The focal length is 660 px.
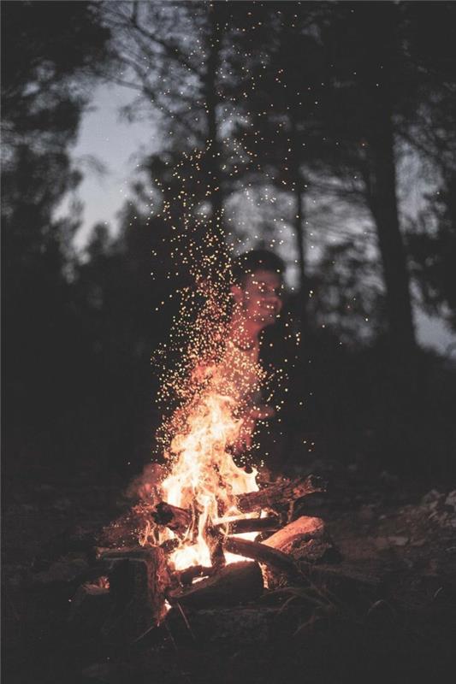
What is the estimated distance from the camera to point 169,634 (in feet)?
11.2

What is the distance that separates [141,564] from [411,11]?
681cm

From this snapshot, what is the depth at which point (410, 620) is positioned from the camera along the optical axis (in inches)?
141

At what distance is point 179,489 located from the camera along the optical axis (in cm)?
460

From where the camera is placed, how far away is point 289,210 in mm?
11172

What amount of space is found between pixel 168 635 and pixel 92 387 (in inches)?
378

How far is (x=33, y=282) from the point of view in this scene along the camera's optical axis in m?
12.4

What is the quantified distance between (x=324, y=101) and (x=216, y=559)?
19.3 feet

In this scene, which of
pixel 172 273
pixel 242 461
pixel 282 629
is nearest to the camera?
pixel 282 629

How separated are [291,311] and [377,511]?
6.25 m

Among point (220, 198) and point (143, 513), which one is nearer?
point (143, 513)

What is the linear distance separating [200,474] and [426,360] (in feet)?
27.3

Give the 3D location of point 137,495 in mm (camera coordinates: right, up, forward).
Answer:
(-956, -1620, 6918)

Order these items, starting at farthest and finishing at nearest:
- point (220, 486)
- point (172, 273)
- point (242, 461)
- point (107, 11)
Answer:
point (172, 273) → point (107, 11) → point (242, 461) → point (220, 486)

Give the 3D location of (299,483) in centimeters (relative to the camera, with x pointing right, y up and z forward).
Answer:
(47, -92, 425)

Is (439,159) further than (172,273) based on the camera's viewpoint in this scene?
No

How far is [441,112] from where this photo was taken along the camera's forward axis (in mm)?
7684

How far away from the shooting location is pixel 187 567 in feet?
13.4

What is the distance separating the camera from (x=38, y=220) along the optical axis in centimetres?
1241

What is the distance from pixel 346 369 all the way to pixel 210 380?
6.97 meters

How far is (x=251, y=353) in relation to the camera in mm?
5965

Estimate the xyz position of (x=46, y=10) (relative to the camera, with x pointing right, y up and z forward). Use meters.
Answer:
(-2.11, 3.86, 7.64)
